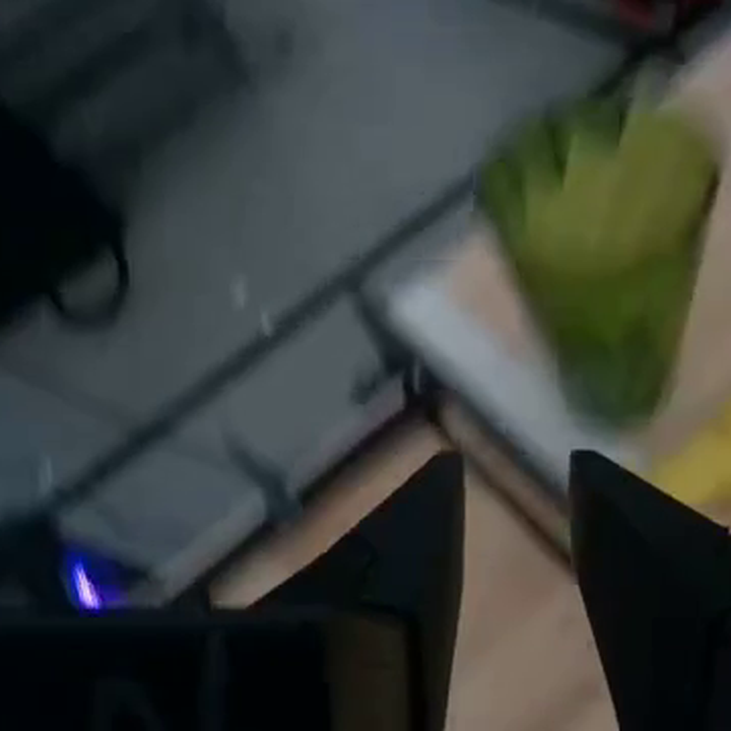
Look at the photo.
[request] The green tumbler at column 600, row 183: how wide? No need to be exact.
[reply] The green tumbler at column 600, row 183: about 9cm.
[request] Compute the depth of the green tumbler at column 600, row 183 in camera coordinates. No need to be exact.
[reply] About 26cm from the camera.
